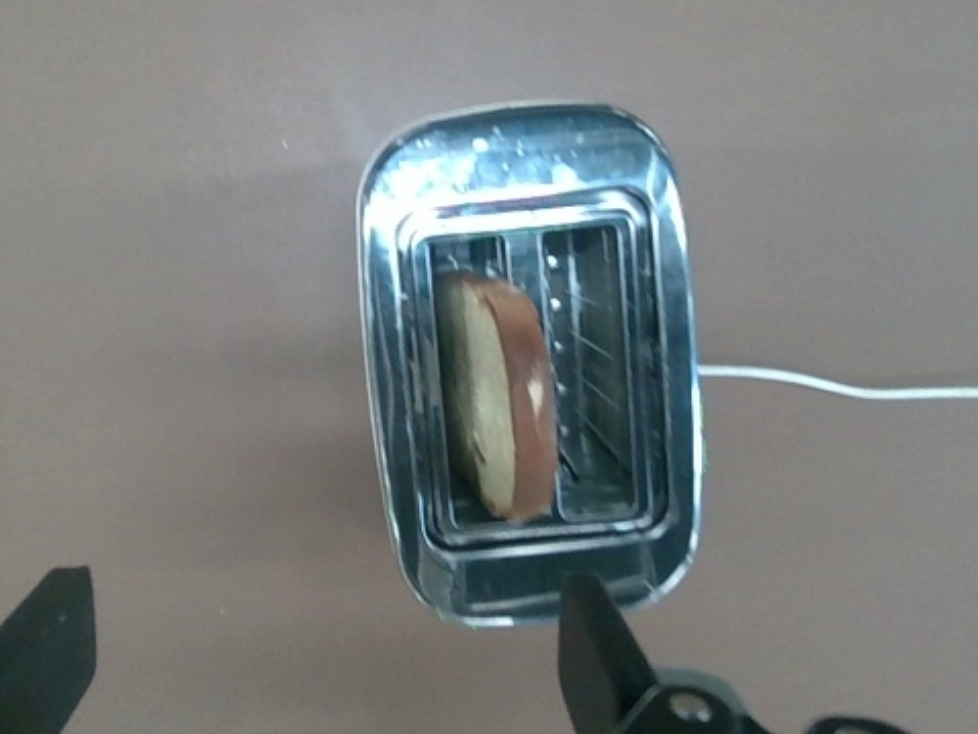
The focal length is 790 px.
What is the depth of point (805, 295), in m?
0.545
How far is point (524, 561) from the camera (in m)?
0.379
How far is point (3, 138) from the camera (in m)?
0.549
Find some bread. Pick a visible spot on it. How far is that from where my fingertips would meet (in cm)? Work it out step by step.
Where the fingertips would meet: pixel (335, 591), depth ≈ 16.4 cm
Bread: pixel (498, 391), depth ≈ 33.4 cm
Forward = object depth - fingertip depth = 33.4 - 16.4 = 17.0 cm
Right of the fingertips ≈ 5.7 cm
Down from the fingertips ≈ -2.3 cm
Distance = sqrt(forward^2 + right^2 + down^2) = sqrt(17.0^2 + 5.7^2 + (-2.3)^2) = 18.1 cm
